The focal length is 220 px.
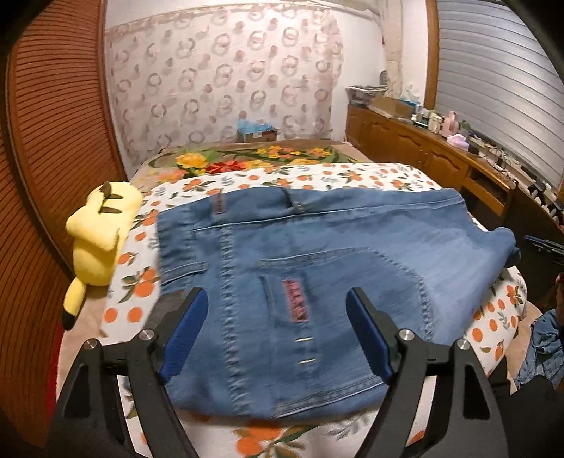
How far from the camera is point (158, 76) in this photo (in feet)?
4.39

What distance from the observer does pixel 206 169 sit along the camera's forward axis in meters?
1.10

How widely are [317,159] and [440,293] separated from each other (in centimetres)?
115.8

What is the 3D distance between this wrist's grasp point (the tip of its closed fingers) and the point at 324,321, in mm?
64

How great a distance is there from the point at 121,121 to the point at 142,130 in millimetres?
260

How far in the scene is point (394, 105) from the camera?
138.3 cm

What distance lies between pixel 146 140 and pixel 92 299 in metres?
1.84

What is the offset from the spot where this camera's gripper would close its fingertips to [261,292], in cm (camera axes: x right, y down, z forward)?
(-1.2, 1.5, 5.9)

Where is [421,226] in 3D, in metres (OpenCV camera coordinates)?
(0.216, -0.014, 0.272)

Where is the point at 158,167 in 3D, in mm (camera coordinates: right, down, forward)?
(-666, -390, 1074)

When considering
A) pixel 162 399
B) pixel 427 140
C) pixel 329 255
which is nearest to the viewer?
pixel 162 399

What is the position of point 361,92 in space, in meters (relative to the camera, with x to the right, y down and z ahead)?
(0.857, -1.430, 1.708)

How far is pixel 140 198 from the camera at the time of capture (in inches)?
25.76

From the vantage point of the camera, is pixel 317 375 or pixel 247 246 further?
pixel 247 246

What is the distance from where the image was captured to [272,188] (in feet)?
0.86

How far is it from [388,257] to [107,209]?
0.72 metres

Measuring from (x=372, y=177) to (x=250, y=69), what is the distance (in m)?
1.84

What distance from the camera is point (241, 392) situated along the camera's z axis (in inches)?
5.06

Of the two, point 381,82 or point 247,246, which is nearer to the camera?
point 247,246

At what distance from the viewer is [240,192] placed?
0.839ft

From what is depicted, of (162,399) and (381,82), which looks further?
(381,82)

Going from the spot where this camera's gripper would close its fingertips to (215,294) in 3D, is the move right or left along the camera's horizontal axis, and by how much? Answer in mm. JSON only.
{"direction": "left", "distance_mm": 53}

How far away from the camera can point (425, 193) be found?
34.0 cm

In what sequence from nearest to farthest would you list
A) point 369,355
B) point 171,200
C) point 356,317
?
point 369,355
point 356,317
point 171,200

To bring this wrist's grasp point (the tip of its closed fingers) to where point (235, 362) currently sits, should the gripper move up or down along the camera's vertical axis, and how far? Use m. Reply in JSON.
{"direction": "down", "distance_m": 0.064}

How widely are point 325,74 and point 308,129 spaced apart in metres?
0.64

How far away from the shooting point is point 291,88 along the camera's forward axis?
1739mm
